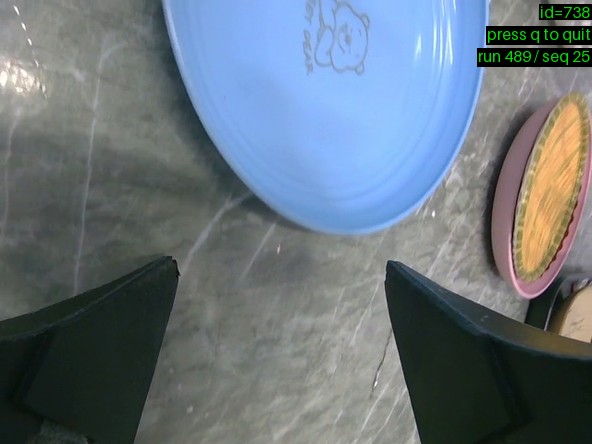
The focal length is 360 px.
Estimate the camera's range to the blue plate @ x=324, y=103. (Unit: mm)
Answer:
about 182 millimetres
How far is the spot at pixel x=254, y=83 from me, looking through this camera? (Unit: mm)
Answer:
about 156 millimetres
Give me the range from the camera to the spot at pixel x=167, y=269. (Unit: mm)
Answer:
about 138 millimetres
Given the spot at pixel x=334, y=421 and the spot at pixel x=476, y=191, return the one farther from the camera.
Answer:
the spot at pixel x=476, y=191
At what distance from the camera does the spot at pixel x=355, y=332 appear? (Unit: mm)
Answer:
about 243 millimetres
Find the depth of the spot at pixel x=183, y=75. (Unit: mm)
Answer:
about 116 millimetres
